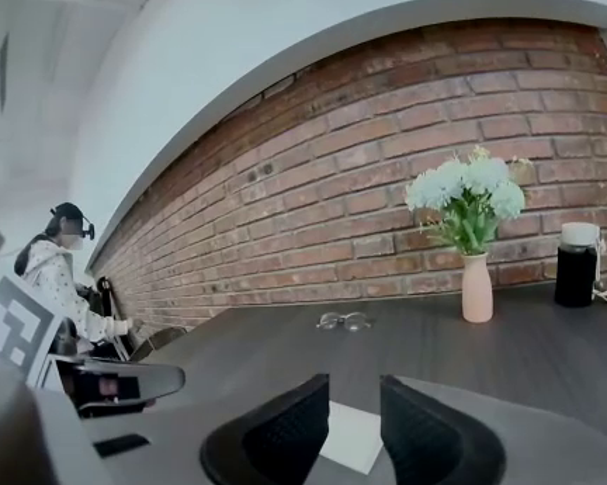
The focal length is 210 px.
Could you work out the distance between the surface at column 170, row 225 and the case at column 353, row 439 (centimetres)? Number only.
118.5

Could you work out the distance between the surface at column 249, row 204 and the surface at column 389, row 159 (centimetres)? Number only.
46.9

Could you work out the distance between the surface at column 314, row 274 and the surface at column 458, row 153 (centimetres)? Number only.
50.7

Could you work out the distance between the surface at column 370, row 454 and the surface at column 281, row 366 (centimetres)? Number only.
25.1

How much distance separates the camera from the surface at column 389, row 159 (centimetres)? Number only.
47.8

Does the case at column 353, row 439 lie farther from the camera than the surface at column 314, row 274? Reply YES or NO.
NO.

